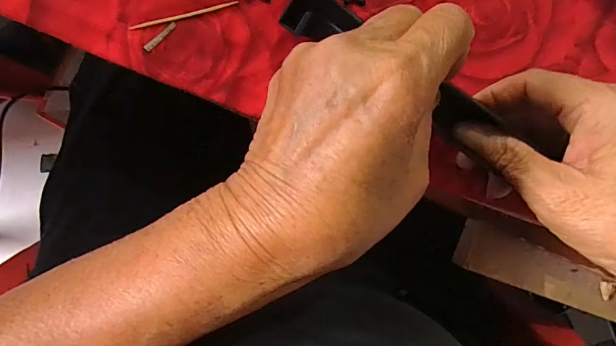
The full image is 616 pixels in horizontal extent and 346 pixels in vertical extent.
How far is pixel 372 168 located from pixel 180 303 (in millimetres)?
86

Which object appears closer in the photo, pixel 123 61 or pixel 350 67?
pixel 350 67

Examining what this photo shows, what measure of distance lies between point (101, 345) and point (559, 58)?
0.30m

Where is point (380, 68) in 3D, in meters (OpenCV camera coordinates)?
(0.025, -0.036, 0.144)

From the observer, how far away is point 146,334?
0.15 m

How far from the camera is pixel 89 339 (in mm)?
147

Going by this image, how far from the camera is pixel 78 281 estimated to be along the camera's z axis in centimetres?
15.7

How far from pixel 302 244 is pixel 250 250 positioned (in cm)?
2.0

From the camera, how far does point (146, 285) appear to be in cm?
14.9

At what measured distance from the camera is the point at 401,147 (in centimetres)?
15.3

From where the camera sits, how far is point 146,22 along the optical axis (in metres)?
0.22

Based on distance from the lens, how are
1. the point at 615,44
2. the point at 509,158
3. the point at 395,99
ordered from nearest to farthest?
the point at 395,99 < the point at 509,158 < the point at 615,44

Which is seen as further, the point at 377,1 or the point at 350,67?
the point at 377,1

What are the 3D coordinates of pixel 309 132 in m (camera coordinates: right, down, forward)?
(0.000, -0.015, 0.154)

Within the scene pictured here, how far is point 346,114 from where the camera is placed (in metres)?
0.15

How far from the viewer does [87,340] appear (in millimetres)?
147

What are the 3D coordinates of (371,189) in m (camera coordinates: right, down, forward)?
(0.023, 0.006, 0.155)

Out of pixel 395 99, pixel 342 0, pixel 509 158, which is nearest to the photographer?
pixel 395 99

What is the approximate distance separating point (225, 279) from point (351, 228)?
0.166 feet

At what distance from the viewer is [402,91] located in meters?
0.14

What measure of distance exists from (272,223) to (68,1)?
17.9 cm

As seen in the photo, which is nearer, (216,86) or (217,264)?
(217,264)

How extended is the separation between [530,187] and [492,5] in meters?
0.12
